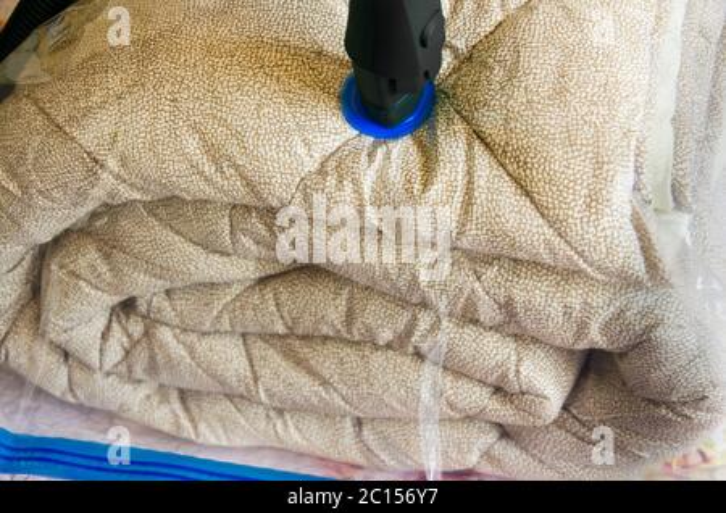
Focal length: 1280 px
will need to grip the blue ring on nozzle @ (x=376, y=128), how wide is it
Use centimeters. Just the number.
6.3
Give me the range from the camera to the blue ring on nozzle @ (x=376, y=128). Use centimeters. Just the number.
92.5
